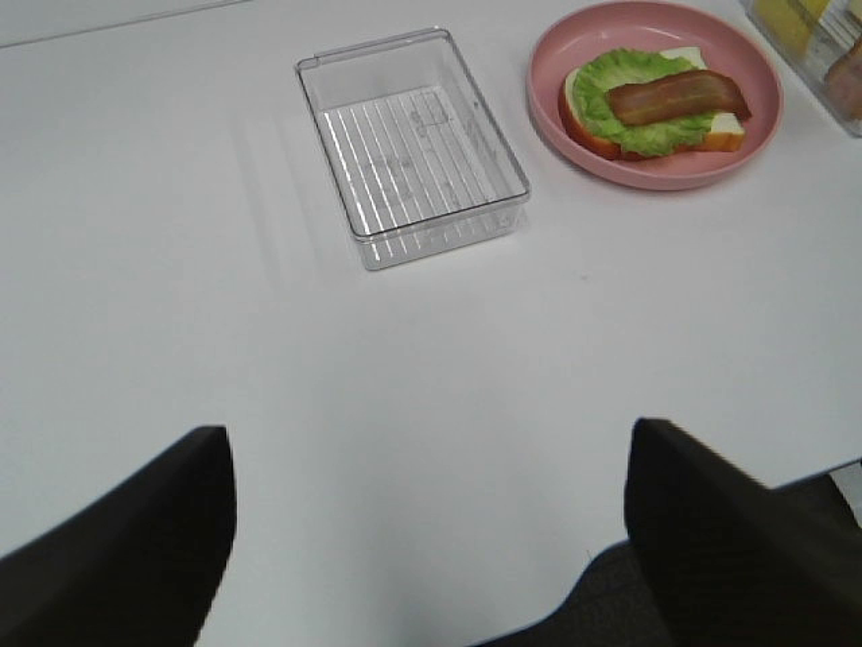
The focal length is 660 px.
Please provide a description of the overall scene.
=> A white tabletop holds an empty clear container with a ribbed base and, to its right, a round pink plate bearing bread, lettuce and a strip resembling bacon. Part of another clear container with items inside is visible at the upper right corner. Two dark, blurred shapes, probably the gripper's fingers, extend into the view from the lower edge.
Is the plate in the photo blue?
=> No, it is pink.
is the sandwich at pixel column 653, row 105 thinner than 30 centimetres across
=> yes
